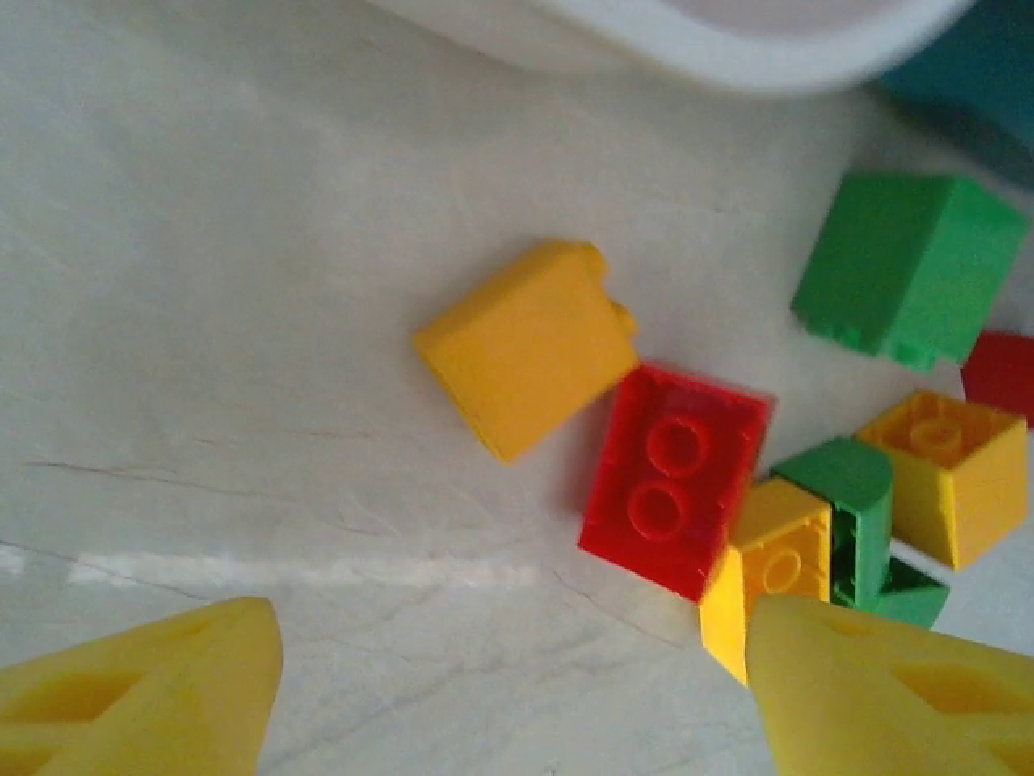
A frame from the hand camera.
Was the camera aimed too far left to have the red brick at [674, 479] centred?
[A] no
[B] yes
[B] yes
Which is nearer to bumping into the bottom border of the picture: the yellow-orange brick at [525, 343] or the red brick at [674, 479]?
[A] the yellow-orange brick
[B] the red brick
[B] the red brick
